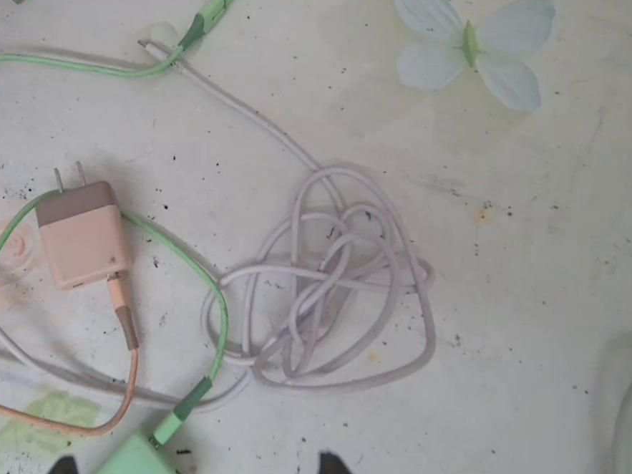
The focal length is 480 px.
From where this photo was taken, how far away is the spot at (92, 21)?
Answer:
280 millimeters
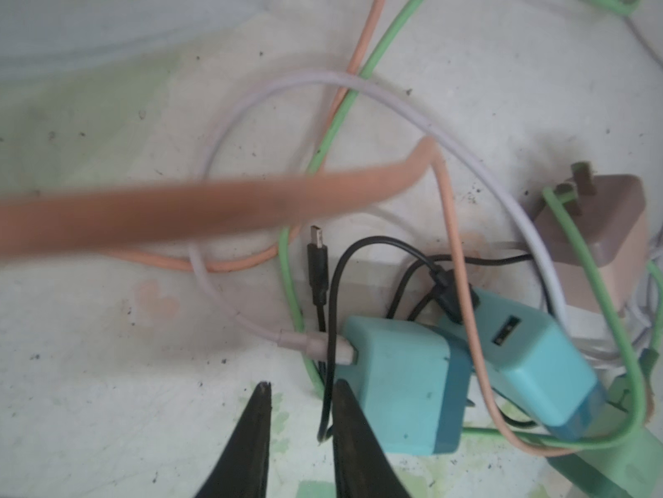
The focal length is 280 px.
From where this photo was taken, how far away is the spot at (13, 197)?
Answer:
78 millimeters
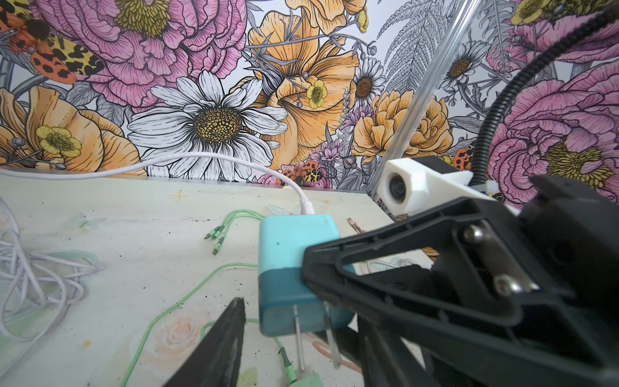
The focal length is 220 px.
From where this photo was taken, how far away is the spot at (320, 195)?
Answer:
656 millimeters
